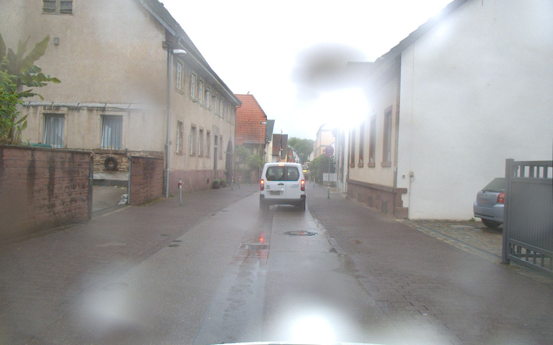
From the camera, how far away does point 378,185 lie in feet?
59.0

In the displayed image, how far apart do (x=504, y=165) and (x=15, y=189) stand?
1376cm

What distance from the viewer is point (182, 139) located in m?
23.8

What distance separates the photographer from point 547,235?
6923 mm

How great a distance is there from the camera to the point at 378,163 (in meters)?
18.6

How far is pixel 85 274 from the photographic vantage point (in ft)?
20.2

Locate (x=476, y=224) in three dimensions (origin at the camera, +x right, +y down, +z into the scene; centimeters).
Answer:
(580, 157, 1382)

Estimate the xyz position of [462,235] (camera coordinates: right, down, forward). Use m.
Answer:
(4.46, 1.54, 11.42)

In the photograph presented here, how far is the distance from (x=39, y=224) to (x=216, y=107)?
25.2m

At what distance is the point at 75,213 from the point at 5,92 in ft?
13.4

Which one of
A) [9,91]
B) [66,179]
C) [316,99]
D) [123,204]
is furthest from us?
[316,99]

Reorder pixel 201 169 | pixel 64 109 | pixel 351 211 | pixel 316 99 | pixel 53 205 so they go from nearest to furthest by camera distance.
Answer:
pixel 53 205 → pixel 351 211 → pixel 64 109 → pixel 316 99 → pixel 201 169

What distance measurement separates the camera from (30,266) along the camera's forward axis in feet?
20.7

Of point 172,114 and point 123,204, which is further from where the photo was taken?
point 172,114

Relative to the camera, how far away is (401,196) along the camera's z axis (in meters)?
15.1

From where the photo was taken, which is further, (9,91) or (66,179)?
(66,179)

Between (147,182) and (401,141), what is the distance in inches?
368

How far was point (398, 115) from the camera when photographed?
50.4 ft

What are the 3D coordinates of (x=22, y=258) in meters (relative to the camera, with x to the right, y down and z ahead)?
(-3.77, 1.24, 6.77)

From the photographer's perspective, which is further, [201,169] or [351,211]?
[201,169]

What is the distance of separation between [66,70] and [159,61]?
4326 millimetres

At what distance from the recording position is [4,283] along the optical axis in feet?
17.7

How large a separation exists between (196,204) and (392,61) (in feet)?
29.1
